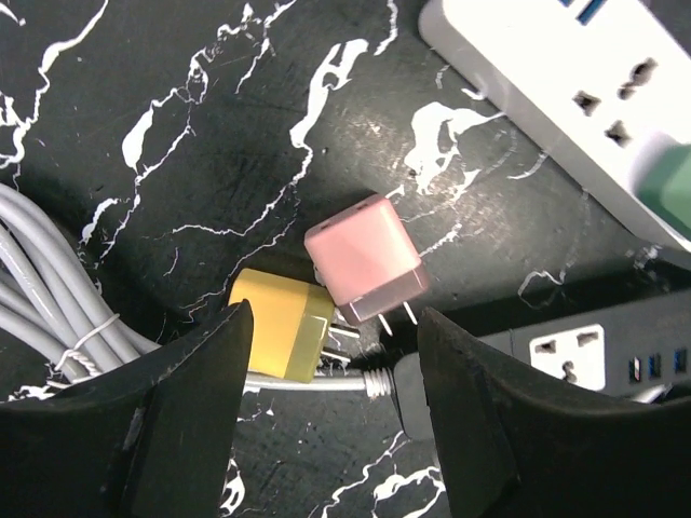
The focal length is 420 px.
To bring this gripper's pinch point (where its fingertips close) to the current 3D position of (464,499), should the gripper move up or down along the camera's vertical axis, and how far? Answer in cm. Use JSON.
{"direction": "down", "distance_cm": 3.3}

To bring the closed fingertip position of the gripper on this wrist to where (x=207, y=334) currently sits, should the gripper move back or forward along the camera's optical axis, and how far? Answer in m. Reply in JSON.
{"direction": "back", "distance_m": 0.037}

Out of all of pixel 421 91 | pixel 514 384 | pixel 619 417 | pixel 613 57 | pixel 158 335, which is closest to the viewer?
pixel 619 417

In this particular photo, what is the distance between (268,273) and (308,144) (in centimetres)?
6.0

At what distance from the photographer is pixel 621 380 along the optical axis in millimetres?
194

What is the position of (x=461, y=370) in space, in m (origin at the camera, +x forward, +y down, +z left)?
(0.093, 0.024, -0.027)

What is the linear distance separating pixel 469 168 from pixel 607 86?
6.0 centimetres

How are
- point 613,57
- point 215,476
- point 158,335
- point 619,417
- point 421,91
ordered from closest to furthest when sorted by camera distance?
point 619,417
point 215,476
point 613,57
point 421,91
point 158,335

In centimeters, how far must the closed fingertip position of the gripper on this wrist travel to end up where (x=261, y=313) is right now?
4.2

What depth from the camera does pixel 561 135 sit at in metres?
0.165

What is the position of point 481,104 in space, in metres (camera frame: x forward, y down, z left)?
(0.186, -0.070, -0.063)

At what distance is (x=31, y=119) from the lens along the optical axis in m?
0.177

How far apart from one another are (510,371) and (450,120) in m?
0.133

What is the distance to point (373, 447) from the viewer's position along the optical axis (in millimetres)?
233

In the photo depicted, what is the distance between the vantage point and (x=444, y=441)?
110 millimetres

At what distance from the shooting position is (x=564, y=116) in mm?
159

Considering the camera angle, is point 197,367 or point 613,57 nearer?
point 197,367

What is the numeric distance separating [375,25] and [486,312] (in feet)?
0.460

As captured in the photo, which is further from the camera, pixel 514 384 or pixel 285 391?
pixel 285 391

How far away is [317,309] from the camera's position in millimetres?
182

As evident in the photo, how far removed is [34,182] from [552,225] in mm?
239

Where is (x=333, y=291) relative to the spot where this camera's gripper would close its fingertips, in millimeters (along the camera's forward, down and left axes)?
(30, -6, 0)

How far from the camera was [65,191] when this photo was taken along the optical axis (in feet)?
0.611

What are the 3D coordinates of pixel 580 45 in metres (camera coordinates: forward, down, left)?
(0.153, -0.079, -0.089)

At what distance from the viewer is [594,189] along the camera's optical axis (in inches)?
7.51

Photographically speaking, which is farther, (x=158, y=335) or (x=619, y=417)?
(x=158, y=335)

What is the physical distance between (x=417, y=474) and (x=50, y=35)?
277mm
